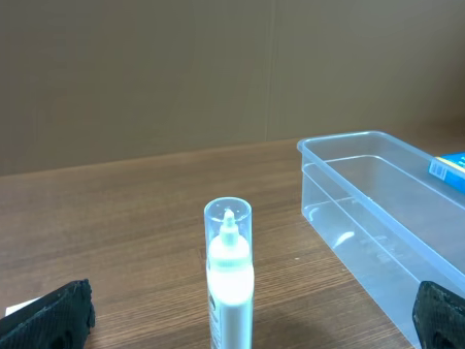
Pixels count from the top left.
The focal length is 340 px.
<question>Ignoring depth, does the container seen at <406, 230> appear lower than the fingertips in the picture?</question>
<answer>nope</answer>
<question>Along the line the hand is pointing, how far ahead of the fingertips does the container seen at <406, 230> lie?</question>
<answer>13.7 centimetres</answer>
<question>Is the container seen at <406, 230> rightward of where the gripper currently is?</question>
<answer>yep</answer>
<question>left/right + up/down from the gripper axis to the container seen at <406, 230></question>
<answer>right by 11.3 centimetres, then down by 7.2 centimetres</answer>
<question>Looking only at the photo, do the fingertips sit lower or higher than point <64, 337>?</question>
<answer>higher</answer>
